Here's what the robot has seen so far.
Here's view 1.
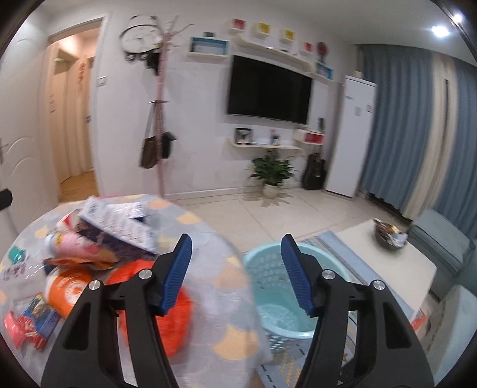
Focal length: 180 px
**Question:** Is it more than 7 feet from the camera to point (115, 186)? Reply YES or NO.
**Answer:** NO

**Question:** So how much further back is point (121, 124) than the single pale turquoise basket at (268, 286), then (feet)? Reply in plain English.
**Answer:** 2.8 feet more distance.

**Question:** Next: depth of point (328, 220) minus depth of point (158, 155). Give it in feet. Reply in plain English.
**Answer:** Close to 1.4 feet.

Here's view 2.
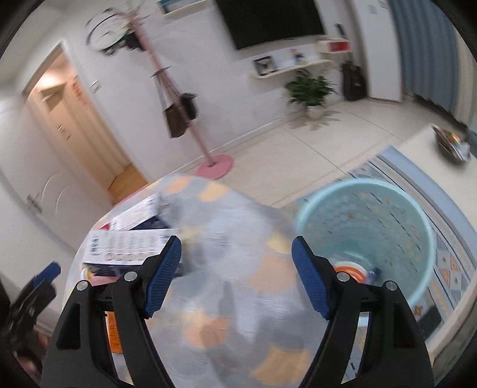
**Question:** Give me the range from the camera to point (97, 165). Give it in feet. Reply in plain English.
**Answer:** That's 7.8 feet.

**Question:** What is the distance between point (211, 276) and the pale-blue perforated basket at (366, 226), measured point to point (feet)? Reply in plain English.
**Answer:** My estimate is 1.2 feet.

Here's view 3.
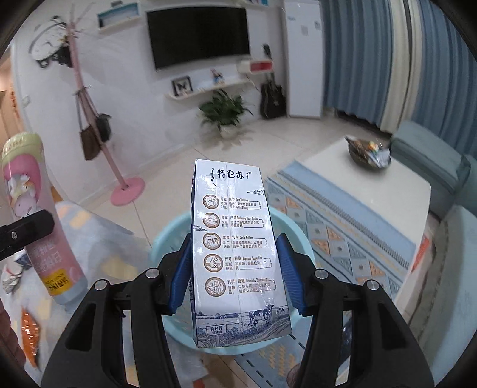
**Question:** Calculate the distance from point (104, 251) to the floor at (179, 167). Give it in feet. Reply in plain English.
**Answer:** ~5.0 feet

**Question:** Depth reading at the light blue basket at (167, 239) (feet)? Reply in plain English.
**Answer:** 1.0 feet from the camera.

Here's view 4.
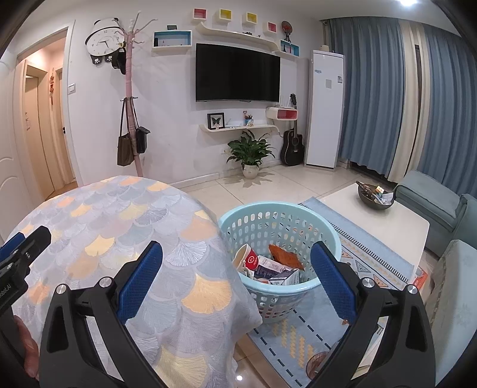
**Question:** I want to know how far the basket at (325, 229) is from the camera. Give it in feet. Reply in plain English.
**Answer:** Estimated at 1.2 feet.

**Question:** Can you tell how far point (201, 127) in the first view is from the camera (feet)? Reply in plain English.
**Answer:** It's 5.5 feet away.

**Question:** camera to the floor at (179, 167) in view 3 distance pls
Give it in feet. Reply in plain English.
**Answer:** It's roughly 5.3 feet from the lens.

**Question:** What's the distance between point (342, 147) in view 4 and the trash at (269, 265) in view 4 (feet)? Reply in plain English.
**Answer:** About 8.5 feet.

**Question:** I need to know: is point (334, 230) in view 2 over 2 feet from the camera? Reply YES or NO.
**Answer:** NO

